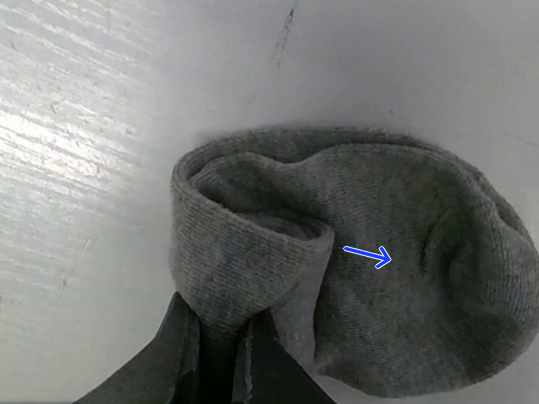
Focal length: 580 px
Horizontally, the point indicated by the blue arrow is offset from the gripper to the right.
